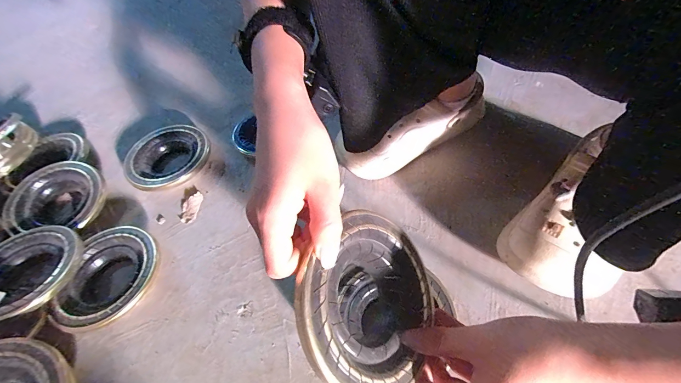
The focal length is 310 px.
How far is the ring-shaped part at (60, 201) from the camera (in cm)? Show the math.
Edges: (5, 202), (106, 194)
Actual size: about 14.4 cm
Size in the image = sqrt((106 - 5)^2 + (202 - 194)^2) = 101 px
Depth = focal length * actual size / size in the image = 310 * 14.4 / 101 = 44.2 cm
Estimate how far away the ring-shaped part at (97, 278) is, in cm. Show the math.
Edges: (137, 227), (77, 331)
Actual size: about 14.5 cm
Size in the image = sqrt((137 - 77)^2 + (331 - 227)^2) = 120 px
Depth = focal length * actual size / size in the image = 310 * 14.5 / 120 = 37.5 cm
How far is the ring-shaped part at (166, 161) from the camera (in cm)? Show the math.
Edges: (124, 174), (209, 141)
Actual size: about 14.0 cm
Size in the image = sqrt((209 - 124)^2 + (174 - 141)^2) = 91 px
Depth = focal length * actual size / size in the image = 310 * 14.0 / 91 = 47.7 cm
